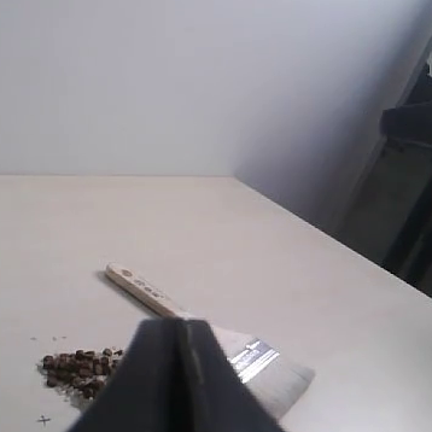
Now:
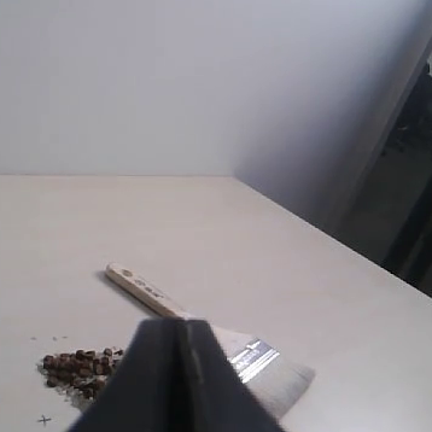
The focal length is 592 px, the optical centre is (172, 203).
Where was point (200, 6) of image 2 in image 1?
[200, 7]
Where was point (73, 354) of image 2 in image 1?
[72, 354]
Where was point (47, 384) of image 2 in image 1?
[47, 384]
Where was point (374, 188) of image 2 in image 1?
[374, 189]
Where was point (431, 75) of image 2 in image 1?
[431, 75]
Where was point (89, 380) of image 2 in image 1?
[89, 380]
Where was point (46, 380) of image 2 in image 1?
[45, 380]
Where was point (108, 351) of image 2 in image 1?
[107, 351]
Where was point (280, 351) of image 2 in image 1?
[280, 352]
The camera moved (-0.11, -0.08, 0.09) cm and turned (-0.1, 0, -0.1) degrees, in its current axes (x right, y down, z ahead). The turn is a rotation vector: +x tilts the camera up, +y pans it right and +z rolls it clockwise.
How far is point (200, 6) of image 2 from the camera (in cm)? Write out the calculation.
Match in image 1: (200, 7)
Lens distortion: small
With the camera's turn undone = (200, 7) rotated by (0.1, 0, 0.1) degrees = (200, 6)
Disparity in x = 200 - 200 = 0 px, too small to triangulate
Depth ≈ 86.3 cm
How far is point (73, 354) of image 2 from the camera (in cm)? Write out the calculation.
Match in image 1: (72, 354)
Lens distortion: small
With the camera's turn undone = (72, 354) rotated by (0.1, 0, 0.1) degrees = (72, 353)
Disparity in x = 72 - 73 = -1 px, too small to triangulate
Depth ≈ 48.5 cm
